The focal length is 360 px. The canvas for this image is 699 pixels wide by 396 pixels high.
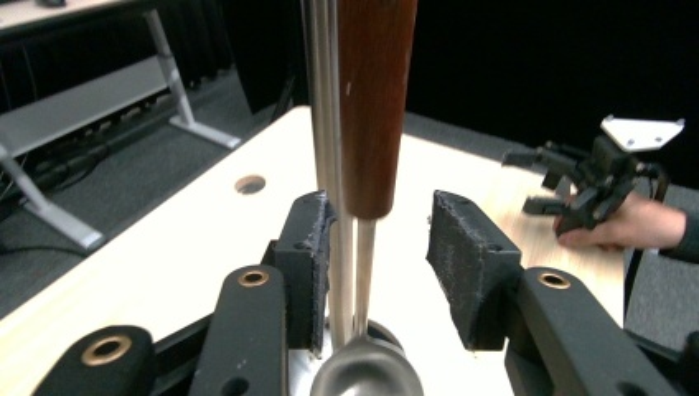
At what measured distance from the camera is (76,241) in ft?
4.300

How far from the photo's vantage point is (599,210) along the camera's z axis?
1.221ft

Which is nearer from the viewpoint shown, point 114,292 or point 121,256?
point 114,292

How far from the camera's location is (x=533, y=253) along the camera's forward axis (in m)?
0.463

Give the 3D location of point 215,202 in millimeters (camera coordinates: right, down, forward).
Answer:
(-202, 6, 538)

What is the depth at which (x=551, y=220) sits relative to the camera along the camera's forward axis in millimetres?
508

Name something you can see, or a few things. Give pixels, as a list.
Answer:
- handle (375,106)

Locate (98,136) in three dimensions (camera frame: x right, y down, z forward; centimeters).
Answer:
(-134.0, -33.1, 189.0)

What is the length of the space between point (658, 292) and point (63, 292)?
60.30 inches

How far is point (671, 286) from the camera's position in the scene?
3.819 ft

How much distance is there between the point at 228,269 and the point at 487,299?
41.7cm

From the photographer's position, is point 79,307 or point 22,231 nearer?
point 79,307

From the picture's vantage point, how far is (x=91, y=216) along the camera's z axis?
1.457m

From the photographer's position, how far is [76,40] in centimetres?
168.9

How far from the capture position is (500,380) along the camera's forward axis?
0.348 metres

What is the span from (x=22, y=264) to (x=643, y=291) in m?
2.140

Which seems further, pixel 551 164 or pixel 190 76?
pixel 190 76

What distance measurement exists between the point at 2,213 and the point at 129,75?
2.519 ft
